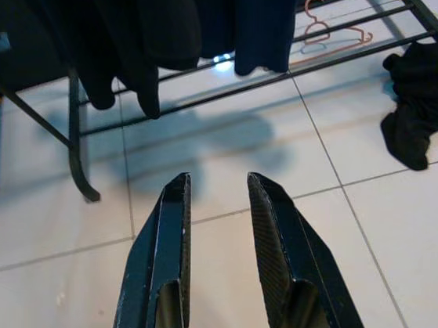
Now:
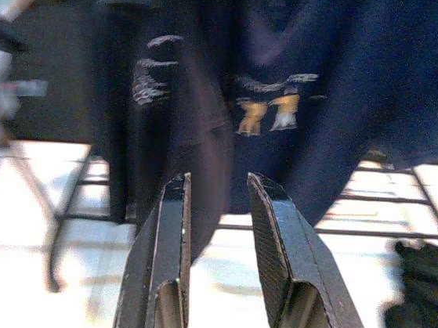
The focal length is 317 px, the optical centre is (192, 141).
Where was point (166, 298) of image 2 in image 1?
on the gripper
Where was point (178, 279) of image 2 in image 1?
on the gripper
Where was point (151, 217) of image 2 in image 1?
on the gripper
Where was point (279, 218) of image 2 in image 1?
on the gripper
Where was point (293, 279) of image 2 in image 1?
on the gripper
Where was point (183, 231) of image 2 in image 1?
on the gripper
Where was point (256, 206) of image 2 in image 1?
on the gripper
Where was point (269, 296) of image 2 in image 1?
on the gripper
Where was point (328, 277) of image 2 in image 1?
on the gripper
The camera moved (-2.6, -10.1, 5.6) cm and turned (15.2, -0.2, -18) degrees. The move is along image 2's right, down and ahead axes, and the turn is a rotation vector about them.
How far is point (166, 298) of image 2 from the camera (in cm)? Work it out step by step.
Same point in image 1: it moves with the camera, so can't triangulate
Depth by eye ≈ 6.5 cm
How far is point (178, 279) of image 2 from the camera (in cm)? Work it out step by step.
Same point in image 1: it moves with the camera, so can't triangulate
Depth by eye ≈ 6.7 cm
